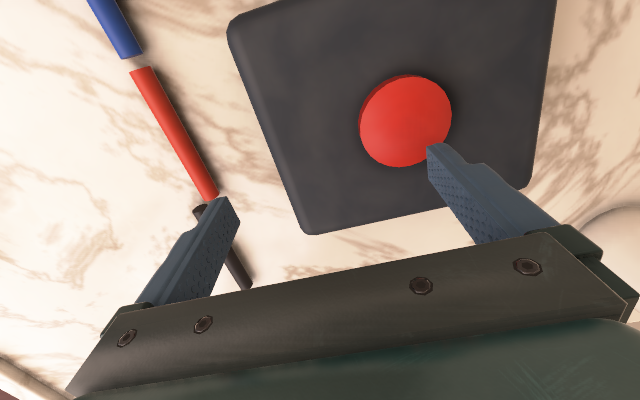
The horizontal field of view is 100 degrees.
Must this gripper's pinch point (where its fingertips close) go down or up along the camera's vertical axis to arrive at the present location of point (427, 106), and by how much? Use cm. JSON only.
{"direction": "up", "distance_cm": 4.5}

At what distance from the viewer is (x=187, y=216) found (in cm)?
31.9

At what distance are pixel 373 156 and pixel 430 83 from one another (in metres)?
0.051

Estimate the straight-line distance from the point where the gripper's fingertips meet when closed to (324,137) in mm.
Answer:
41

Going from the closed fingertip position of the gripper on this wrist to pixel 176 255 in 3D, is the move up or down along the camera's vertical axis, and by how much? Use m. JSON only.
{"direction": "down", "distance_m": 0.031}

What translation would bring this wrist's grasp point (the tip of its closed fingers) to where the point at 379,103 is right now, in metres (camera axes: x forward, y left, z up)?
(0.001, -0.030, 0.047)

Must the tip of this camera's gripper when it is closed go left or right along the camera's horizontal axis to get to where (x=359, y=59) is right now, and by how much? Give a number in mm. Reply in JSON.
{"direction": "right", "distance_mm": 19}

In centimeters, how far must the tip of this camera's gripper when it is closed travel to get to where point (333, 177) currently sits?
4.1

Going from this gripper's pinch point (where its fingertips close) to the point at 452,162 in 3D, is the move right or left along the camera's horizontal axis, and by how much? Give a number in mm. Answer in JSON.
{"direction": "right", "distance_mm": 55}

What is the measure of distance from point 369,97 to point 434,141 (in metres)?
0.047

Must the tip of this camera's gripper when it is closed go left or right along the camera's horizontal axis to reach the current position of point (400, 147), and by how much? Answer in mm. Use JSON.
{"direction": "right", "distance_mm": 45}

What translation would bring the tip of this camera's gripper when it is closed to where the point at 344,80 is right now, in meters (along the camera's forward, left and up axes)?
(0.006, -0.011, 0.063)

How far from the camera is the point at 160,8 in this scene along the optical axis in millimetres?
214

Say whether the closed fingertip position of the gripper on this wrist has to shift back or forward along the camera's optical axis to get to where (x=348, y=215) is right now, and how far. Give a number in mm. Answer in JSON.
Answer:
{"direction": "forward", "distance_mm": 56}

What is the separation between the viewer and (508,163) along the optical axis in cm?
18.6

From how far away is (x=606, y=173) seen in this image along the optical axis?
290 mm

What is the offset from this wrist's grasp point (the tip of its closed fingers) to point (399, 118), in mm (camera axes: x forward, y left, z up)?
(1, -42, 39)

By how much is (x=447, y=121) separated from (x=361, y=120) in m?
0.050

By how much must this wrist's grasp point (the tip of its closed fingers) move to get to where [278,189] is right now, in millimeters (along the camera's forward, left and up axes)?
(148, 49, 4)

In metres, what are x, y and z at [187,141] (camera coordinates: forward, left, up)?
(0.259, 0.126, 0.056)
